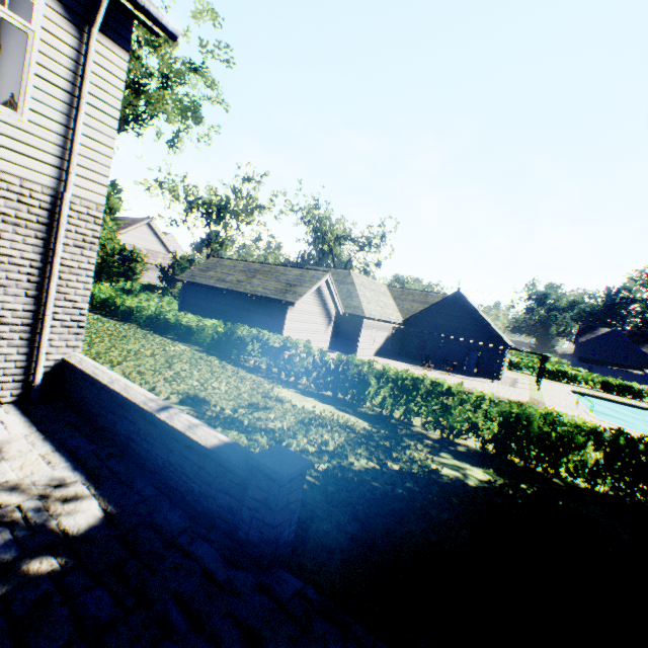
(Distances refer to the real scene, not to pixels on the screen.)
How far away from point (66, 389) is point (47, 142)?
397 centimetres

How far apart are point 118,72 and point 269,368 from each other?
11.2 meters

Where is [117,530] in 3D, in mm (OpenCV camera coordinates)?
(-2008, 2008, 3158)

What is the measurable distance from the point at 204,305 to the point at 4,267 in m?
18.0

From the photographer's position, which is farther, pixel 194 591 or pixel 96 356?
pixel 96 356

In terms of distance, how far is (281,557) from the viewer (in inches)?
126

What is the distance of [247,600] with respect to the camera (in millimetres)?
2697

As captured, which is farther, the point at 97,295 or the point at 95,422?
the point at 97,295

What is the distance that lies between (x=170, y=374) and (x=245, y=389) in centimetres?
223

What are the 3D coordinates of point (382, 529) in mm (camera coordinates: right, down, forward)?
(773, 2722, 4301)

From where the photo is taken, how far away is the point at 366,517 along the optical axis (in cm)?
441

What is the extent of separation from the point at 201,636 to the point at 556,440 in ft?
32.4

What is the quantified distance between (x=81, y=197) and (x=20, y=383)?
3.22 m

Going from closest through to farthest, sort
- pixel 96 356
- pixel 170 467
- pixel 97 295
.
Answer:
pixel 170 467, pixel 96 356, pixel 97 295

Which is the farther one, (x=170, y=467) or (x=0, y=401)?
(x=0, y=401)

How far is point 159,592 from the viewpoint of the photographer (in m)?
2.62

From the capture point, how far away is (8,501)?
10.6 feet

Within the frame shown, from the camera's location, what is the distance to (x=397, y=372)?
1156 centimetres

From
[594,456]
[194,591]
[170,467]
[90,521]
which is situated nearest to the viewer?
[194,591]

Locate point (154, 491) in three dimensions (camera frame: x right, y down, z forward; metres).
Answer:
(-2.00, 1.98, 3.82)

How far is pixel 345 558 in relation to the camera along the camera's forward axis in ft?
11.3

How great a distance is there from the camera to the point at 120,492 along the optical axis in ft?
12.1

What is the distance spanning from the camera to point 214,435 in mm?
3691
